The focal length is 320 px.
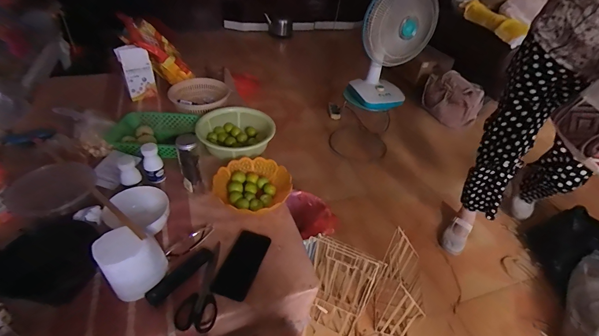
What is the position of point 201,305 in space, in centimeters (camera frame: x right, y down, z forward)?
(-19.2, 27.1, 62.2)

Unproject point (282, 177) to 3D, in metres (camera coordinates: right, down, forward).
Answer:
(-0.046, 0.027, 0.863)

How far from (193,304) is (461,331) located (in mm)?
919

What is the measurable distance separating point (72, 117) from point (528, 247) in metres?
1.786

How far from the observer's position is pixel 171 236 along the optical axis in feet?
2.478

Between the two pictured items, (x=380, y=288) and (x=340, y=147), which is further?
(x=340, y=147)

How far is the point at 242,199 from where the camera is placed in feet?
2.612

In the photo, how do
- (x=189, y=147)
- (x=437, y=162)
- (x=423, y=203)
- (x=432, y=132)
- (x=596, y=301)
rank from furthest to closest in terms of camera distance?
(x=432, y=132)
(x=437, y=162)
(x=423, y=203)
(x=596, y=301)
(x=189, y=147)

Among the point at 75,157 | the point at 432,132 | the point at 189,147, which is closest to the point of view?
the point at 189,147

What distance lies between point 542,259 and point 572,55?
0.833 meters

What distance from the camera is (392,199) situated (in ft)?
5.018

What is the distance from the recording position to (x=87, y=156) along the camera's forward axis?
0.918 m

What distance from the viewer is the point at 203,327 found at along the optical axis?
591 millimetres

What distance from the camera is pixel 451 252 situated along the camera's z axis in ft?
4.159

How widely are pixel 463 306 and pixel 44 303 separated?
1.218m

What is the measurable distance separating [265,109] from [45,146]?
1.108 metres

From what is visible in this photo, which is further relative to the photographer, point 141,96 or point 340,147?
point 340,147

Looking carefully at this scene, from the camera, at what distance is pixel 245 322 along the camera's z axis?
25.26 inches

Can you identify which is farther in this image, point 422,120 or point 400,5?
point 422,120

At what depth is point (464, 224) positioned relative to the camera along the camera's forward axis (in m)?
1.301

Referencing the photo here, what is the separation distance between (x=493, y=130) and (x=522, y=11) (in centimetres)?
152.7

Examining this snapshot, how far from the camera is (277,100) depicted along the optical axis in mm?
1927

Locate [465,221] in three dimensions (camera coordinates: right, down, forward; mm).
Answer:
(684, 220, 1300)
